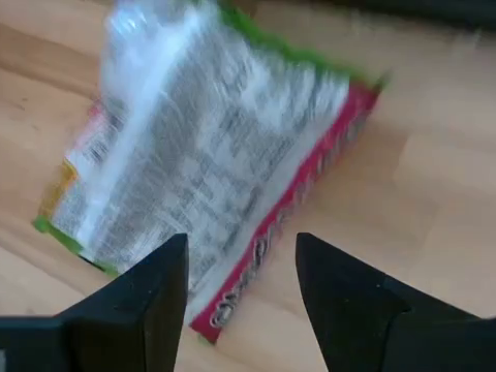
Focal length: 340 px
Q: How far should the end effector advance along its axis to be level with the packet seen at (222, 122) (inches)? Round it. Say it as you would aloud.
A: One inch
